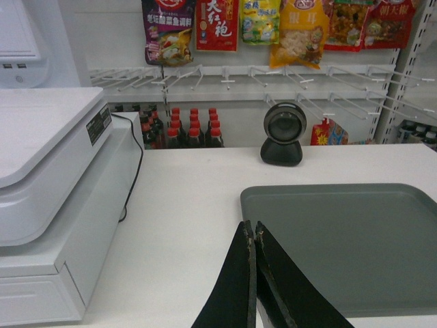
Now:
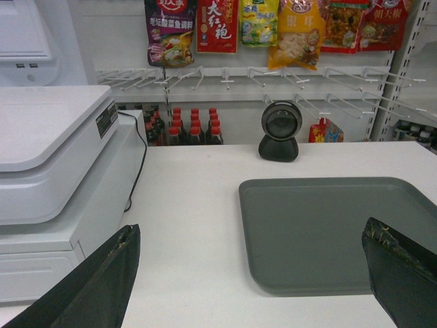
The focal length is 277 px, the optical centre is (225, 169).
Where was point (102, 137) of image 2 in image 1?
[93, 143]
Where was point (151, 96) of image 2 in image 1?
[148, 95]
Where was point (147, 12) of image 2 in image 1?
[144, 9]
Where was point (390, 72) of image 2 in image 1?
[396, 70]
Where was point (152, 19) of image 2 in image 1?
[149, 16]
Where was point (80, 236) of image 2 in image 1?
[67, 257]
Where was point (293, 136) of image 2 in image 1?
[297, 139]
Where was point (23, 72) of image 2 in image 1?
[11, 73]
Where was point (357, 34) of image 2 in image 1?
[362, 31]
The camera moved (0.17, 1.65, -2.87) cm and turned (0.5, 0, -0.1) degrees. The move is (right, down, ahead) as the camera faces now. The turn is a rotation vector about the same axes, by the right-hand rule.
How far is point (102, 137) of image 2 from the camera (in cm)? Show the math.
Same point in image 1: (93, 143)
Lens distortion: small
Corrected for the turn = (93, 143) rotated by (-0.5, 0, 0.1) degrees = (93, 145)
Shift in x = 93 − 102 = -9 px, too small to triangulate
Estimated depth ≈ 41.7 cm
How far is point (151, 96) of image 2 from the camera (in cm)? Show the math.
Same point in image 1: (148, 95)
Lens distortion: small
Corrected for the turn = (148, 95) rotated by (-0.5, 0, 0.1) degrees = (148, 97)
Shift in x = 148 − 151 = -3 px, too small to triangulate
Estimated depth ≈ 104.3 cm
